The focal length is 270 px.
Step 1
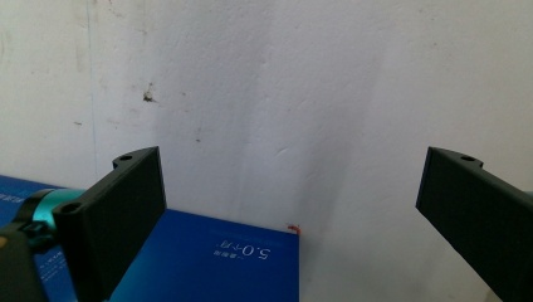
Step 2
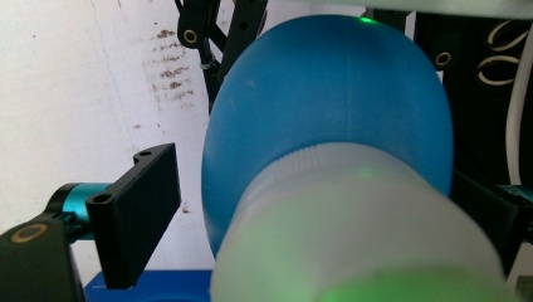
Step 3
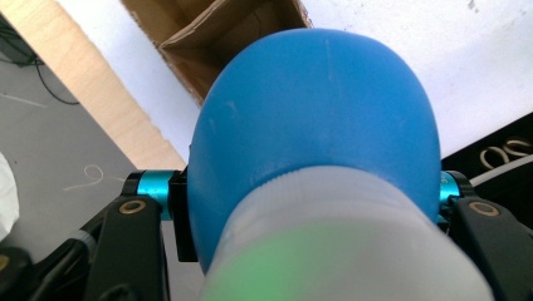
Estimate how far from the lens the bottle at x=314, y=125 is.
~78 mm
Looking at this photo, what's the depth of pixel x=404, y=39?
~330 mm
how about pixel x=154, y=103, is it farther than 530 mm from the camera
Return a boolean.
False
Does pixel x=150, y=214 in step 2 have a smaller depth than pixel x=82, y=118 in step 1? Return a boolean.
True
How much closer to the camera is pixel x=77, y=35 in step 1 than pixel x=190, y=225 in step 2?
128 mm
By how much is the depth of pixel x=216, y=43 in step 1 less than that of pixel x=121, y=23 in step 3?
174 mm
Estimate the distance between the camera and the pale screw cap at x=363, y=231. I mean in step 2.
~47 mm
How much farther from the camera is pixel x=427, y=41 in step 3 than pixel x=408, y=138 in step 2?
260 mm
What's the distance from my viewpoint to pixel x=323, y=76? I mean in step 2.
~70 mm
